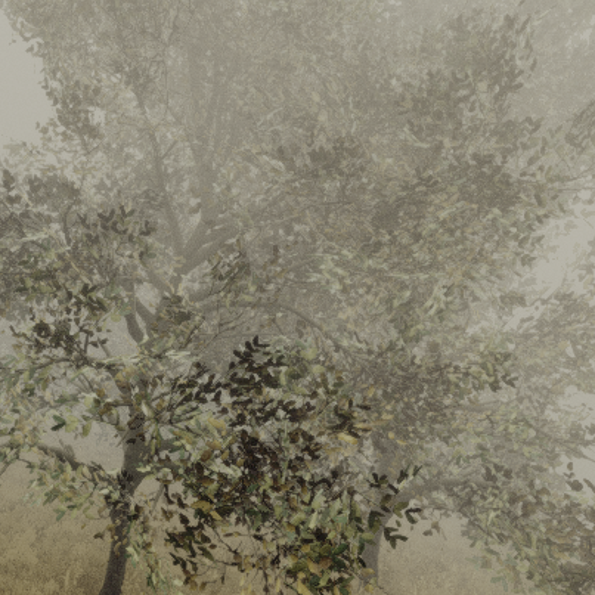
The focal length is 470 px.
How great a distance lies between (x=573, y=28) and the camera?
415 inches

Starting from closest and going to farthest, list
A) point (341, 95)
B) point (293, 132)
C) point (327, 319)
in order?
point (341, 95) < point (293, 132) < point (327, 319)

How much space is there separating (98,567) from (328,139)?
9.40 meters

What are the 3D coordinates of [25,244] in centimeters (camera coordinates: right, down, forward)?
(-413, -81, 664)

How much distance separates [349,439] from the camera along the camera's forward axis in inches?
184

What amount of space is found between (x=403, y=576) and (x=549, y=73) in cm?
1291

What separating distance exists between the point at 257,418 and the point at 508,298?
19.9ft

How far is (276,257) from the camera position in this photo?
6.54m

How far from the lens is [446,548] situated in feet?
58.4

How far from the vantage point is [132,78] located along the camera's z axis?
24.3 feet

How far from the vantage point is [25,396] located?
10046 mm

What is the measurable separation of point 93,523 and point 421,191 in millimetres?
11592

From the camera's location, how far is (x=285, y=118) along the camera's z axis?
860 cm

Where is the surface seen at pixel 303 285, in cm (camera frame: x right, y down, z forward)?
(6, -27, 978)

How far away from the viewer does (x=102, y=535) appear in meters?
5.82

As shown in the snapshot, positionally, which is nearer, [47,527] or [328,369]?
[328,369]

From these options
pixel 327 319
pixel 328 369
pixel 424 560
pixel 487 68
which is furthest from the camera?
pixel 424 560

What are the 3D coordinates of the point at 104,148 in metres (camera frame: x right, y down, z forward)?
(-4.47, -3.45, 10.22)

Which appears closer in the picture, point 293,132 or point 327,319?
point 293,132

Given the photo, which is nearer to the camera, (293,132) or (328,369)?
(328,369)

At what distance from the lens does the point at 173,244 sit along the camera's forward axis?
977 centimetres

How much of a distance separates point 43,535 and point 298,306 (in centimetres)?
862

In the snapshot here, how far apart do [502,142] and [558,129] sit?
35.9 inches
